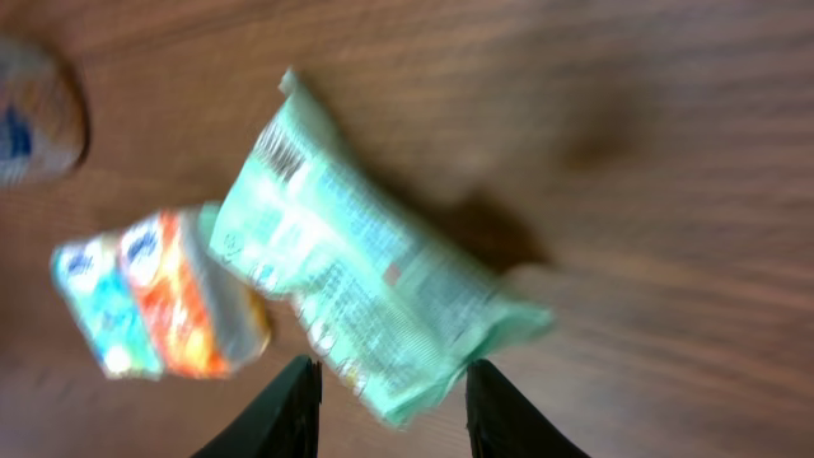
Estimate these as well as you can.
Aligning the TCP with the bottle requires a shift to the left.
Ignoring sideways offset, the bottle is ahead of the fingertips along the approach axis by 4.7 inches.
